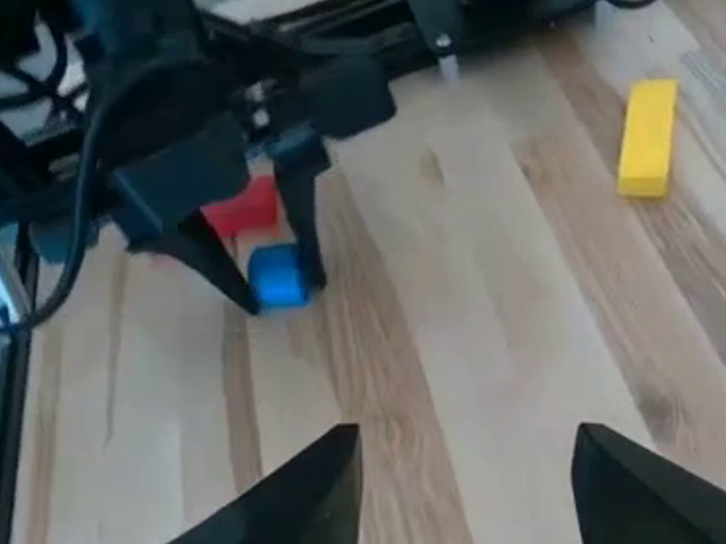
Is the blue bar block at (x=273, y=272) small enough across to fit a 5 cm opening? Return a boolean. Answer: True
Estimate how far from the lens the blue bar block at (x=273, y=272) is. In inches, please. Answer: 14.1 in
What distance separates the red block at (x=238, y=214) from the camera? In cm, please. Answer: 40.0 cm
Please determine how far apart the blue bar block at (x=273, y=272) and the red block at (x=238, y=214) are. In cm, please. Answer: 6.6 cm
